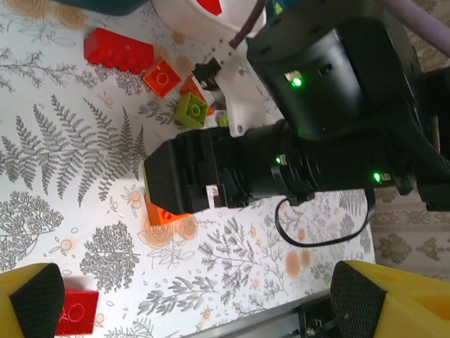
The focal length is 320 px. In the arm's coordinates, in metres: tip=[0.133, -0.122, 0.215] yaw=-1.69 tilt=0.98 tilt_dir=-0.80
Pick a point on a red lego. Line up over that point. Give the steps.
Red lego: at (77, 311)
Spot straight below the gripper: (9, 257)
Gap right in the image ≈ 0.046 m
Gap up in the image ≈ -0.041 m
Image right, in the arm's axes = (cos(yaw), sin(yaw)) = (cos(-1.69), sin(-1.69)) = (-0.119, -0.993)
Image up, in the arm's axes = (-sin(yaw), cos(yaw)) = (0.993, -0.119)
Move = gap right × image right + gap up × image up = 0.046 × (-0.119, -0.993) + (-0.041) × (0.993, -0.119) = (-0.046, -0.041) m
Target = tip + move = (0.133, -0.122) + (-0.046, -0.041) = (0.087, -0.163) m
Distance to move = √((-0.046)² + (-0.041)²) = 0.062 m
Lined up before the move (within 0.02 m)? 0.062 ≥ 0.02, so no
